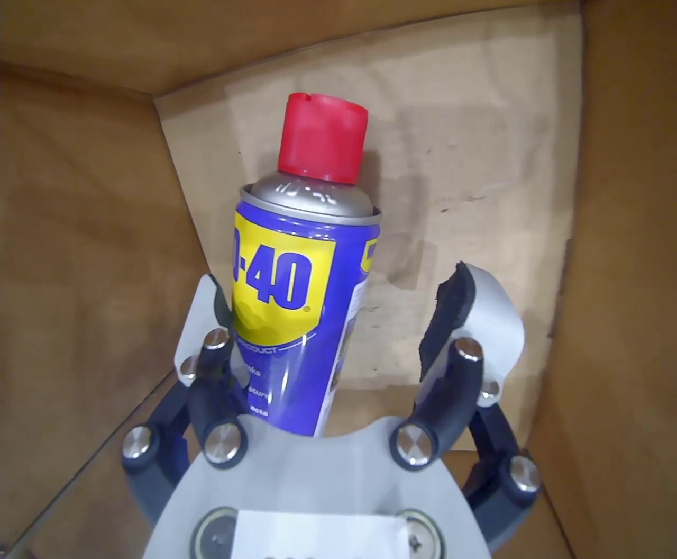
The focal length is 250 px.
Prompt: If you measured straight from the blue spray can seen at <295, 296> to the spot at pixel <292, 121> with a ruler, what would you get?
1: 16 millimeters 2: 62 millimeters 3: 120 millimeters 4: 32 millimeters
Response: 2

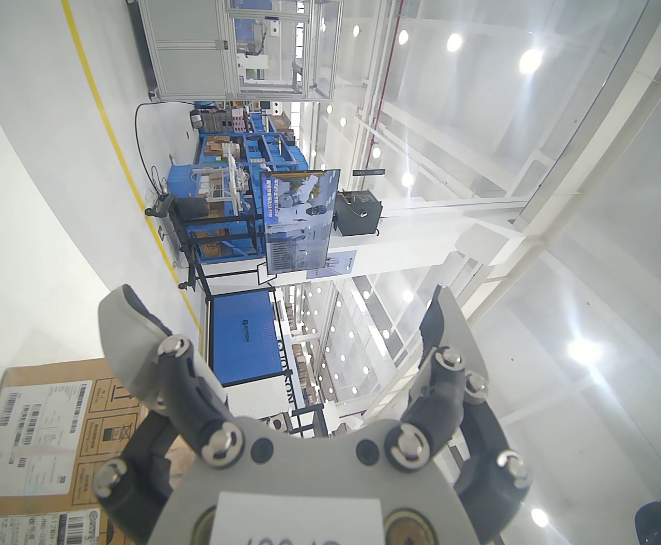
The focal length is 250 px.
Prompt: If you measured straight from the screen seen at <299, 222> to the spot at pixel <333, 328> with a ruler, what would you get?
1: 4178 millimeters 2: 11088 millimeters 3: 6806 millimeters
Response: 1

